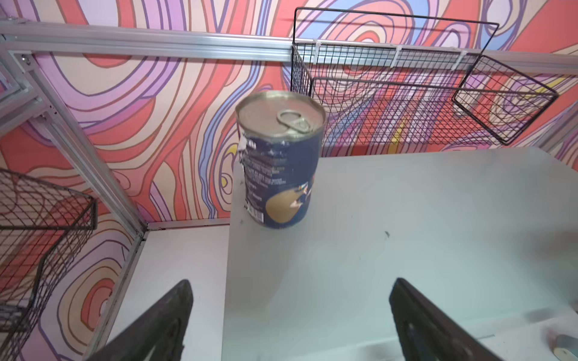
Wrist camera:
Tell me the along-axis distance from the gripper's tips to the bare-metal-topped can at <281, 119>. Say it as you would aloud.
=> Ten centimetres.
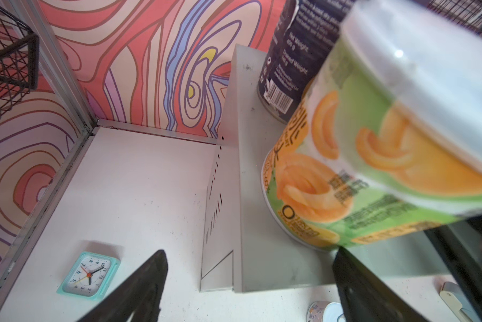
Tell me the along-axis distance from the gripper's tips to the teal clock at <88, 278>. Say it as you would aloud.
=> Thirteen centimetres.
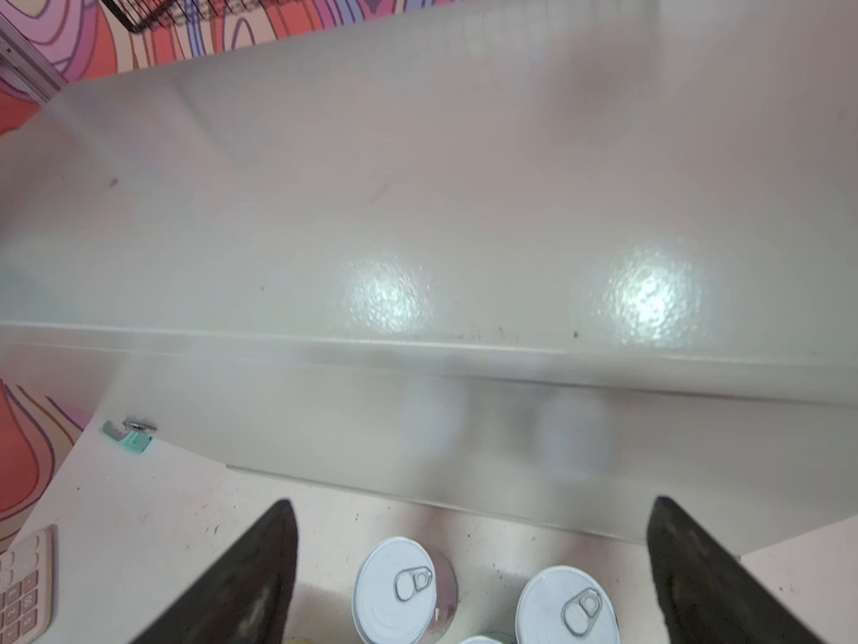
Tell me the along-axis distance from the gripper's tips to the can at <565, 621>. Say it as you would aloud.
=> Eleven centimetres.
